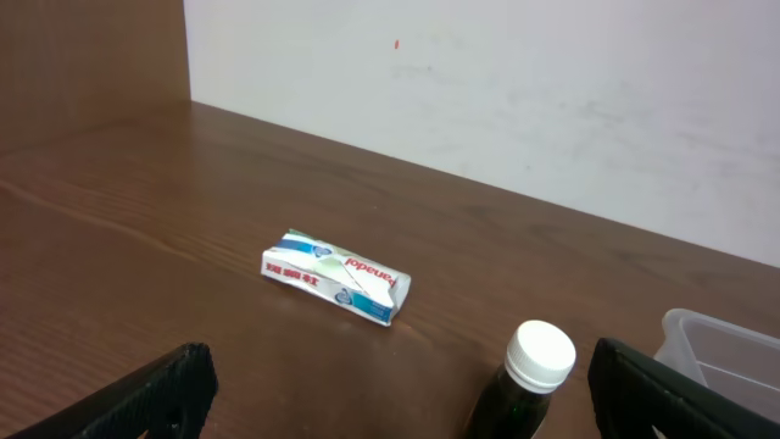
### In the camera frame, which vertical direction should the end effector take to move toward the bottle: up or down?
Down

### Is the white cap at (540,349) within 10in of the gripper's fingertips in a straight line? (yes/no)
Yes

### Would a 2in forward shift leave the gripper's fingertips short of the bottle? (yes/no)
Yes

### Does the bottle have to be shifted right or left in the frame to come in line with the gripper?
Left

